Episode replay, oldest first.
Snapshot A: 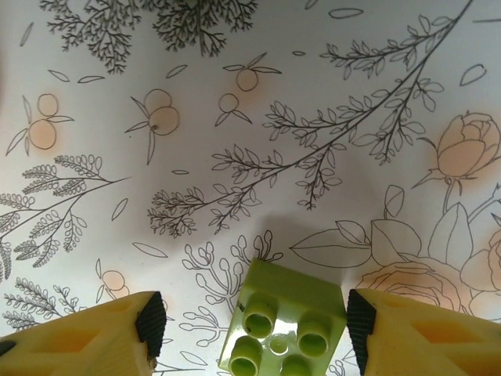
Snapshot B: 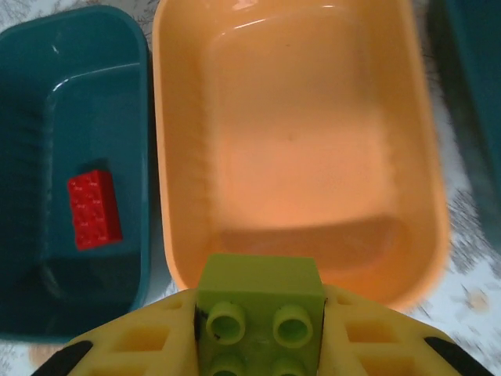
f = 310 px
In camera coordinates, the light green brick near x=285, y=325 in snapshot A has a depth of 0.089 m.
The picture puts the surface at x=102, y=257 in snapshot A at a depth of 0.117 m.
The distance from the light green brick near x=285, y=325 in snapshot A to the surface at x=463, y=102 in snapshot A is 0.081 m.
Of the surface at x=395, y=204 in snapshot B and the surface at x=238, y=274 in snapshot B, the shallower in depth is the surface at x=238, y=274 in snapshot B.
